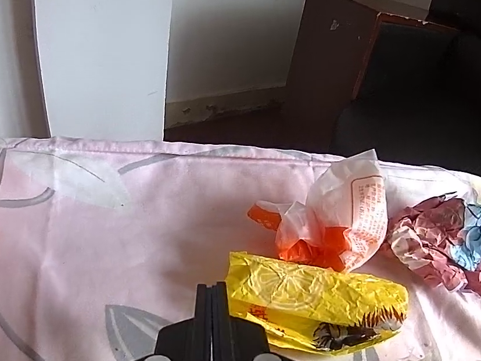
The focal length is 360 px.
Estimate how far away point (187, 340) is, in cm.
9.2
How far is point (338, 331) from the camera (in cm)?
14.7
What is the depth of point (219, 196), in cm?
21.4
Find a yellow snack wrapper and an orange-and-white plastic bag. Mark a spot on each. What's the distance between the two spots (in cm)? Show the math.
Yellow snack wrapper: at (312, 309), depth ≈ 14.8 cm
Orange-and-white plastic bag: at (338, 228), depth ≈ 16.0 cm
Gap in the image plane ≈ 3.8 cm
Depth gap = 16.0 − 14.8 = 1.2 cm
Straight-line distance = √(gap in the image plane² + depth gap²) = √(3.8² + 1.2²) = 4.0 cm
